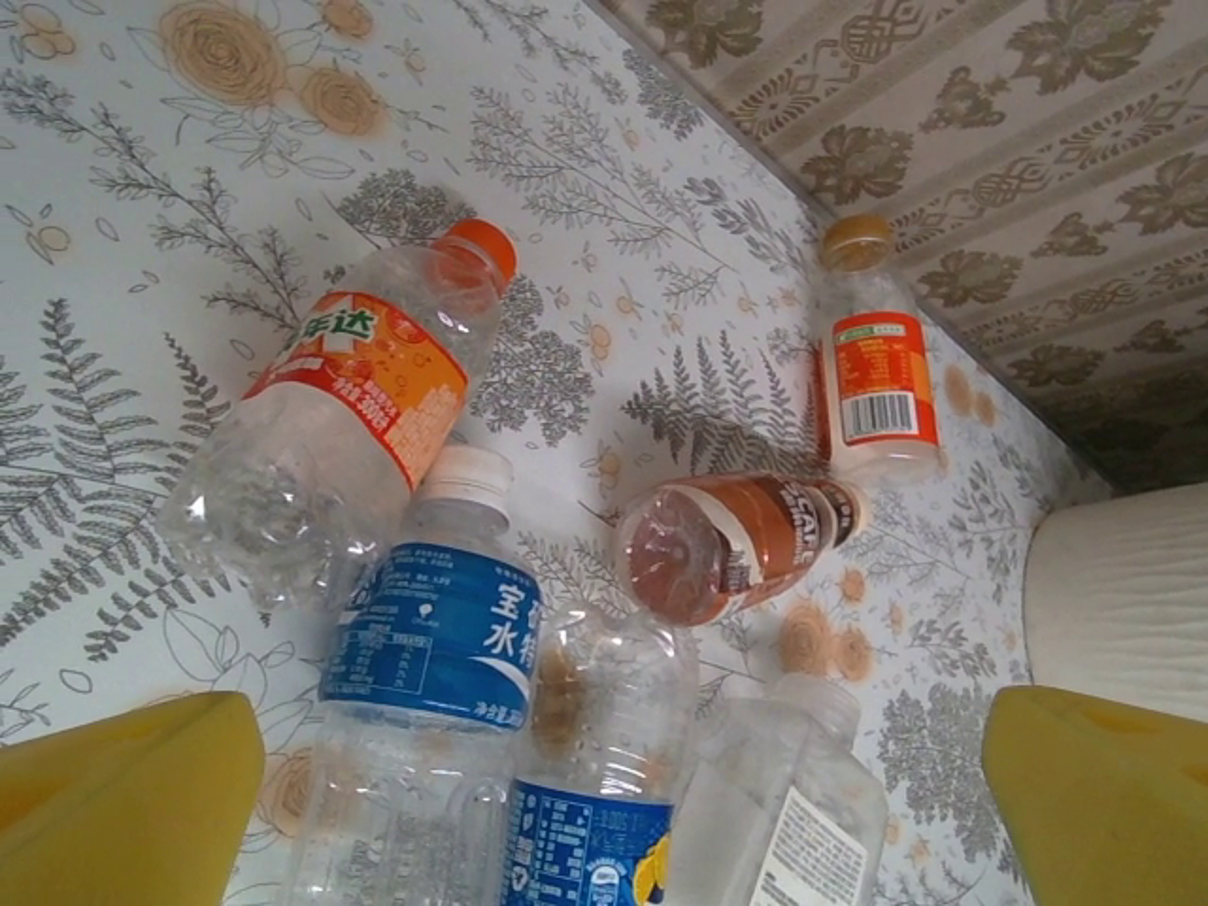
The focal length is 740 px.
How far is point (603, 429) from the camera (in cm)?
33.3
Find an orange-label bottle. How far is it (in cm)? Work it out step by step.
Position in the image: (359, 423)
Edge pixels: (279, 355), (436, 459)
Size in pixels = √((436 - 279)² + (459 - 355)²) = 188 px
True size ≈ 5.5 cm
Depth = focal length × true size / size in pixels = 740 × 5.5 / 188 = 21.6 cm
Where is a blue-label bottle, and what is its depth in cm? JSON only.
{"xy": [425, 640], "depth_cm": 20.4}
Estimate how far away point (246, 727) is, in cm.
9.1
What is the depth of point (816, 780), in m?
0.298
